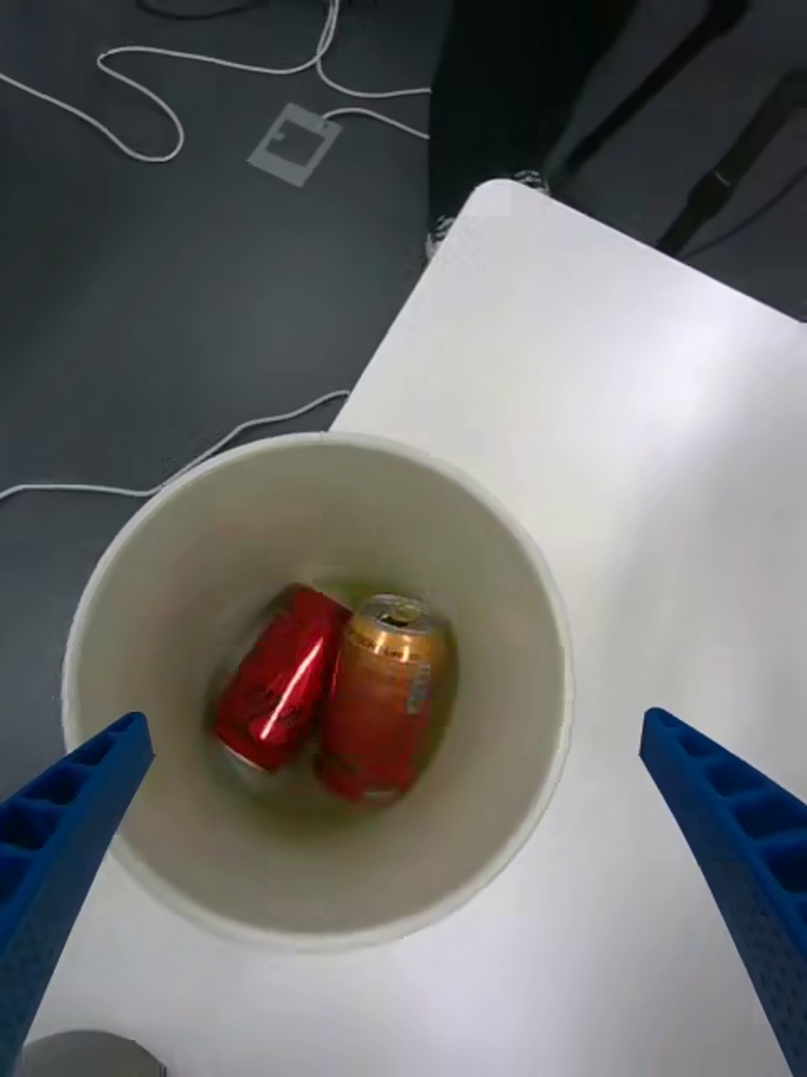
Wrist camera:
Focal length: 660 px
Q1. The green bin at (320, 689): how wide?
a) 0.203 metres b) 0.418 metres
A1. a)

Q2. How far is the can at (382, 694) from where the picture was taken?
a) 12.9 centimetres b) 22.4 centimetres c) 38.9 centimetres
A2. c)

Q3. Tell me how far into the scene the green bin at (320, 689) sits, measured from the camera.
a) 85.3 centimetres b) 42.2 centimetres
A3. b)

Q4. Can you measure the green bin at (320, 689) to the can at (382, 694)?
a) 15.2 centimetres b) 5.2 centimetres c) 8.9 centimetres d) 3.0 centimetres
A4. b)

